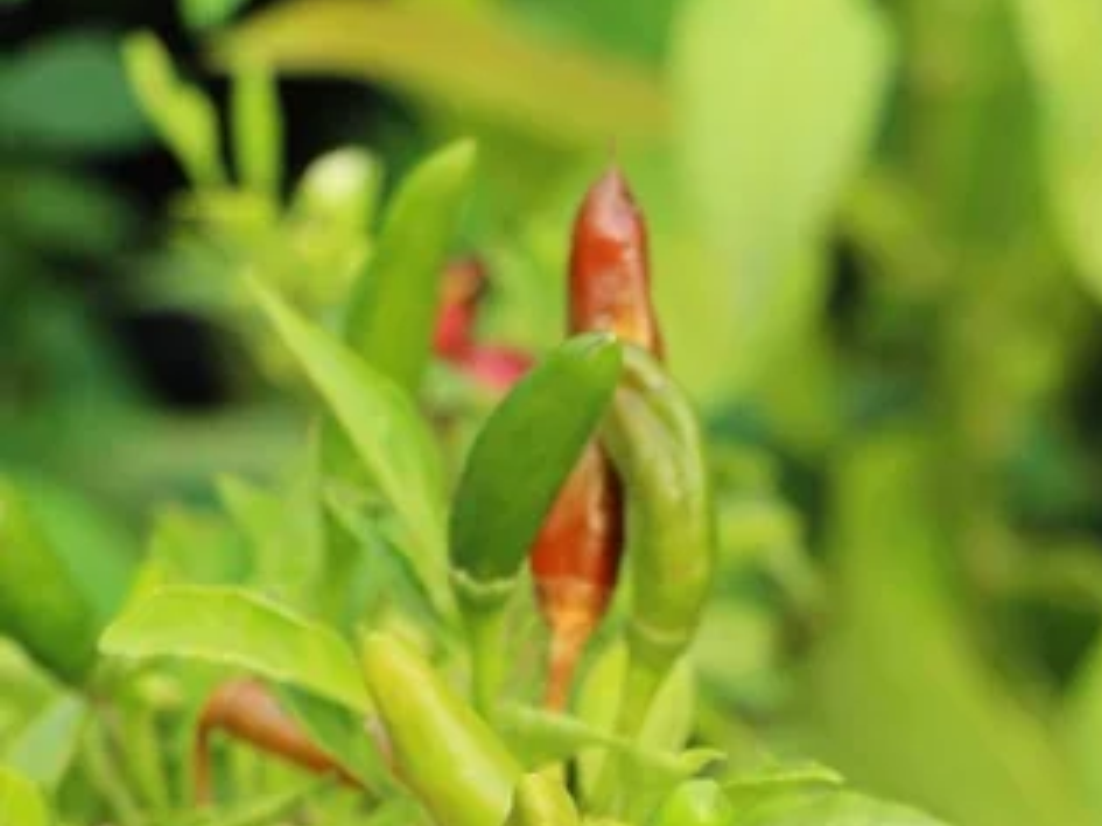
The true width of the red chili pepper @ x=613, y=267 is 7 millimetres.
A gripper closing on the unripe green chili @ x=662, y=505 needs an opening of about 8 millimetres.
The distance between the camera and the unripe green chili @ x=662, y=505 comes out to 382 millimetres.
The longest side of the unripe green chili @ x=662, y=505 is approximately 29 millimetres.
